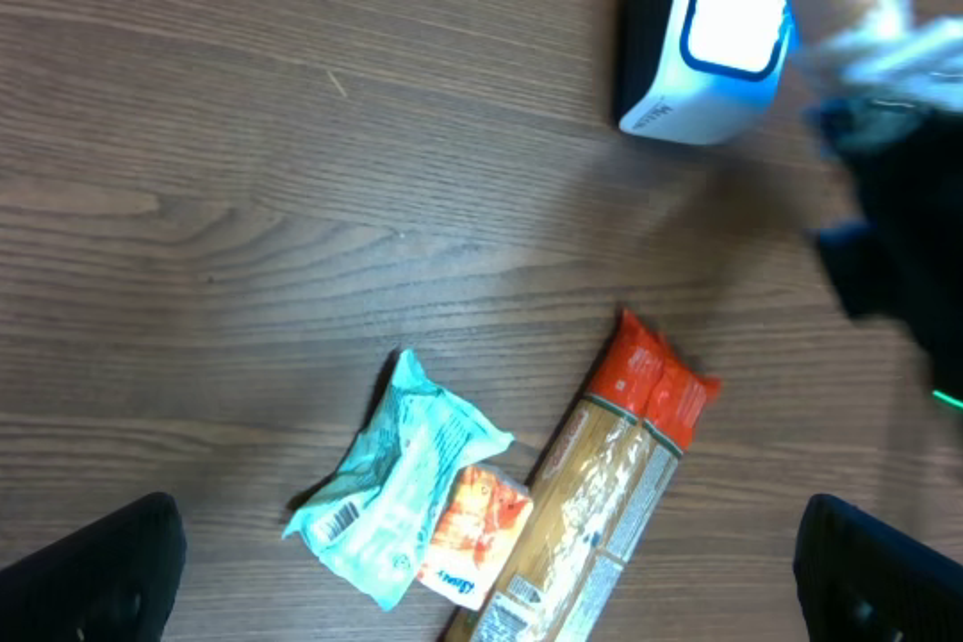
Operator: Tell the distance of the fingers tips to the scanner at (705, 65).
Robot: It's 346 millimetres.
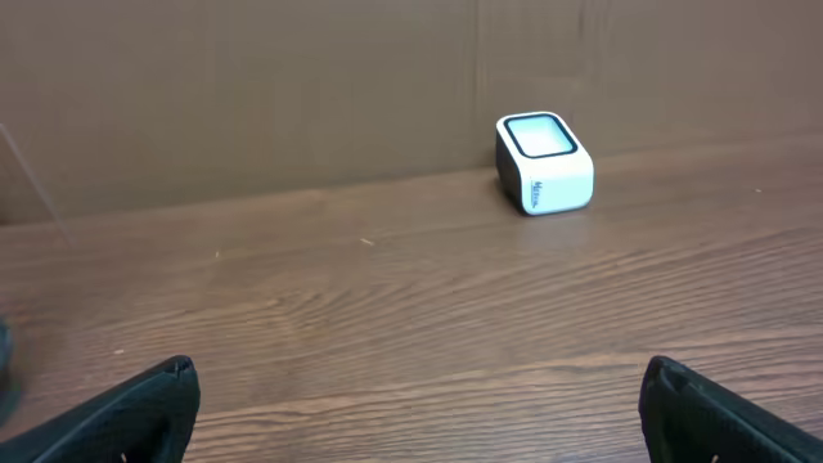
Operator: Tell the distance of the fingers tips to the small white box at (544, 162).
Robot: It's 428 millimetres.
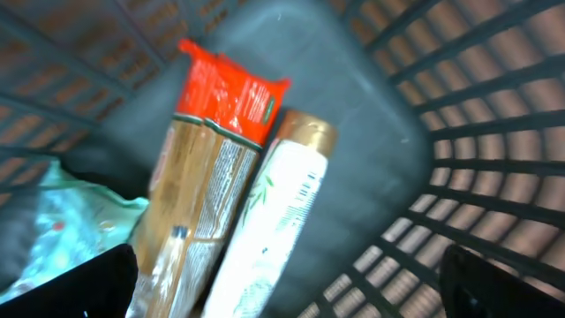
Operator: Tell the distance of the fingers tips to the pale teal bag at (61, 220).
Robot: It's 198 millimetres.
